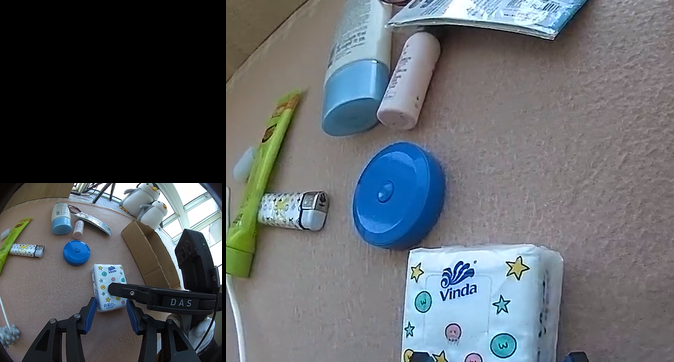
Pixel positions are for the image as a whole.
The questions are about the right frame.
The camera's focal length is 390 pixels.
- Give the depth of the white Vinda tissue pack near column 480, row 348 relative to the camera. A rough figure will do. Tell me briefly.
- 108 millimeters.
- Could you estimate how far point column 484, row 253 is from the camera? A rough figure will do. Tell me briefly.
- About 118 millimeters.
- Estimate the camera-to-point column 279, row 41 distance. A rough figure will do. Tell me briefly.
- Close to 406 millimeters.
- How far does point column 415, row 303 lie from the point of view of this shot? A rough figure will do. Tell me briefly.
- It's 128 millimeters away.
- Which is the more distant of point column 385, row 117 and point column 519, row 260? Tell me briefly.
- That would be point column 385, row 117.
